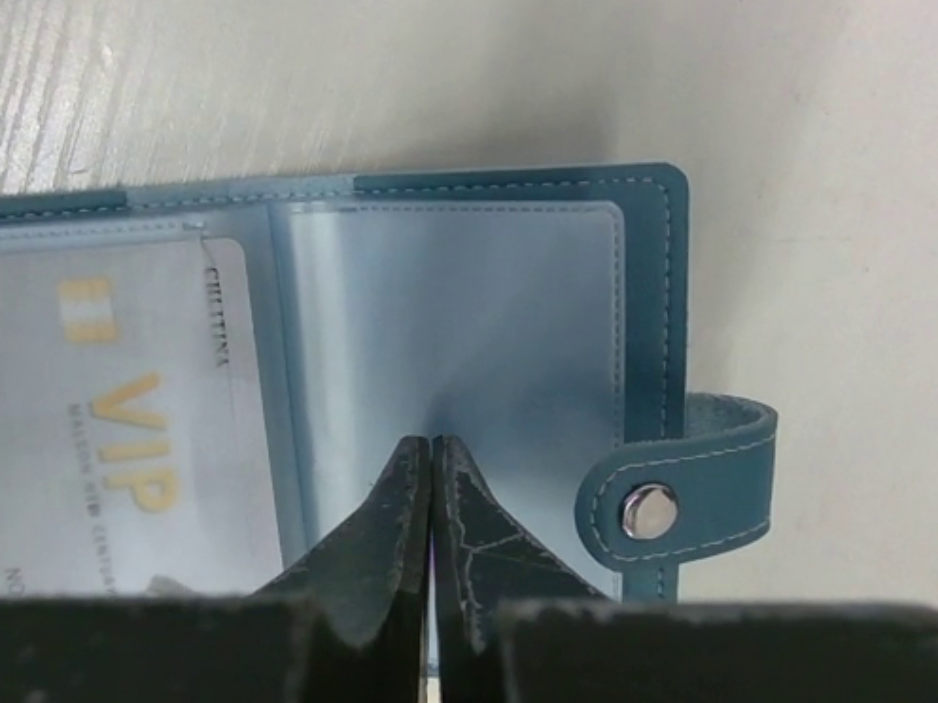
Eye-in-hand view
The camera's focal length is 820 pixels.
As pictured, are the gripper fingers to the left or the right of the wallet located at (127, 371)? Right
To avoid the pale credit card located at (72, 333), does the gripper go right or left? Right
